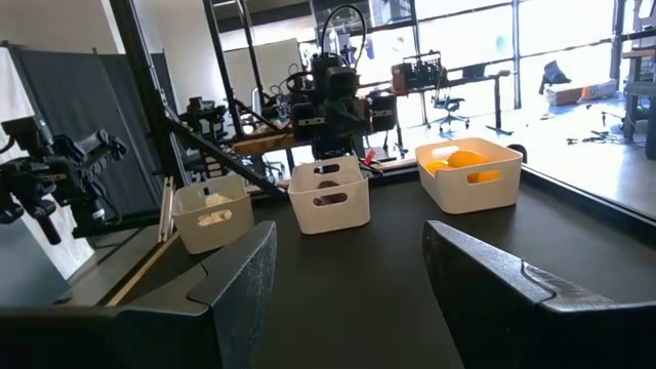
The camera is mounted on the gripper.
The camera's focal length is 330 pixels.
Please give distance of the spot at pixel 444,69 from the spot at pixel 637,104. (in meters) approx. 1.96 metres
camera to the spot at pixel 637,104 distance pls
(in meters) approx. 3.27 metres
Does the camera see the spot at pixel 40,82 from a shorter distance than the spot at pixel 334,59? no
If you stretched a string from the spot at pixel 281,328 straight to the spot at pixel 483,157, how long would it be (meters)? approx. 0.49 metres
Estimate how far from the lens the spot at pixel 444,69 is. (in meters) approx. 4.24 metres
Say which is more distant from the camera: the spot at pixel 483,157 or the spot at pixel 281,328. the spot at pixel 483,157
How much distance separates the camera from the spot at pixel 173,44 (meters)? approx. 3.62 metres
